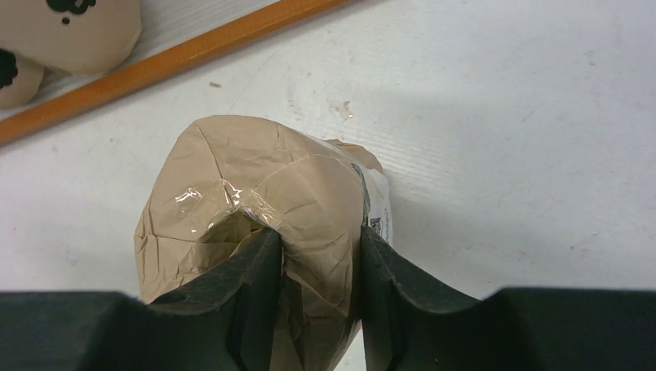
Guess how far the spot at (x=407, y=84) is from the lens. Measure in centimeters. Return JSON. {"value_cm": 28.7}
Straight-line distance, the spot at (x=465, y=41) to the spot at (x=127, y=87), in centimeters? Return JSON. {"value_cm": 29.6}
Could you estimate how far the spot at (x=512, y=143) is from the camera, in centimeters? Return JSON. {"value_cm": 26.8}
What's the depth of the spot at (x=127, y=87) in this frame, in centimeters? Return JSON. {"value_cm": 32.1}
Please report the distance between the lens and the spot at (x=29, y=140). Measure in centimeters. Return JSON. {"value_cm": 37.3}
How far does the spot at (x=465, y=41) lie from the point of view of this shot, in centimeters? Return JSON. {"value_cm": 27.8}
Where along the depth axis is the spot at (x=589, y=156), counting from the camera, in centimeters? Return JSON. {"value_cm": 25.6}
What's the straight distance from the spot at (x=407, y=84) over to the spot at (x=589, y=156), in centimeters? Return JSON. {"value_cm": 14.3}
